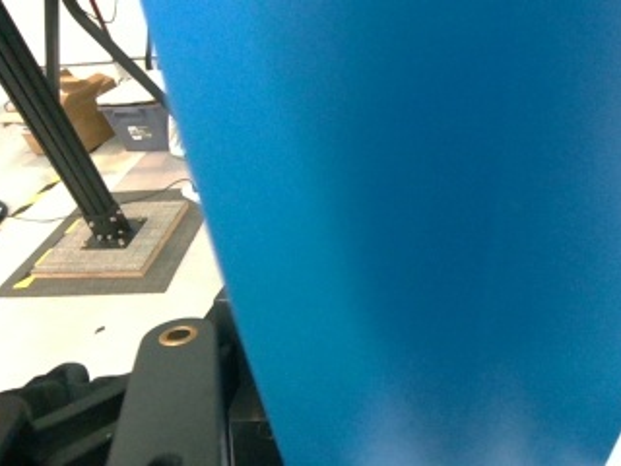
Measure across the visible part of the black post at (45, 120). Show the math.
Real size ≈ 9.5 cm
Edges: (31, 129), (61, 111)
Apparent size = √((61 − 31)² + (129 − 111)²) = 35 px
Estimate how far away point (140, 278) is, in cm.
137.7
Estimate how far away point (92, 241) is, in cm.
153.8
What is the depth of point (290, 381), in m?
0.06
